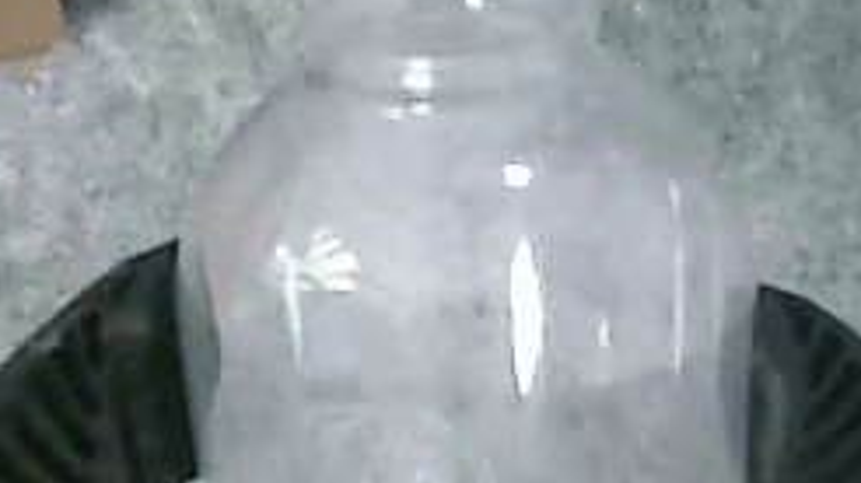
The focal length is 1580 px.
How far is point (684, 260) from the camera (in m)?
0.131
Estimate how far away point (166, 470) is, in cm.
12.2
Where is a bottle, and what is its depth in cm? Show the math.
Location: (467, 295)
Opposite edges: (215, 365), (743, 365)
Span in pixels = 743 − 215 = 528 px
True span ≈ 4.3 cm
Distance from the camera = focal length × true span / span in pixels = 1580 × 4.3 / 528 = 12.9 cm
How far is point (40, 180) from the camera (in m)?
0.201
